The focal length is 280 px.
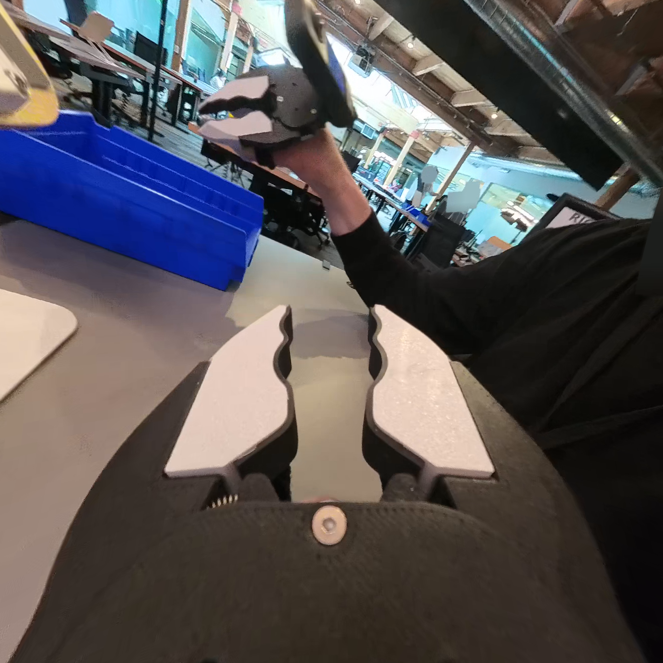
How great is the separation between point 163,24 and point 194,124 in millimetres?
2672

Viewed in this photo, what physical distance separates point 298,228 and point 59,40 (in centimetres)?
208.4

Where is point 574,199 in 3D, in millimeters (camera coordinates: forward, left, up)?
(697, -610, 332)

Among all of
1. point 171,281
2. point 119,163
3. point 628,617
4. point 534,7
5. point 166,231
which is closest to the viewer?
point 628,617

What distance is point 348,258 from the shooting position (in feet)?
1.582

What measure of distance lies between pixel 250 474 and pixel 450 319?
46.4 cm

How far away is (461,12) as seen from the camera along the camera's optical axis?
2.967 m

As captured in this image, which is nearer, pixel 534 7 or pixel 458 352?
pixel 458 352

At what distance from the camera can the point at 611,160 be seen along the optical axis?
3981 millimetres

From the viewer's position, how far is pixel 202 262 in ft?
1.239

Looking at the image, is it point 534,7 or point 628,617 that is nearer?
point 628,617

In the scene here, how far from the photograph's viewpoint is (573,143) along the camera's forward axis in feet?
12.567

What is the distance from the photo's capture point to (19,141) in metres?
0.281

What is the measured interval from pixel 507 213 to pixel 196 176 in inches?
140.27

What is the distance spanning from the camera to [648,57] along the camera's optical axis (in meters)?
2.918

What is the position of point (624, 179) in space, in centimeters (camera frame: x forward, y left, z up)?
(403.7, -424.8, 220.3)

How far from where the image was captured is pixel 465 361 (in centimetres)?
44.3

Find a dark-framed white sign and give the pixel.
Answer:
(577, 217)
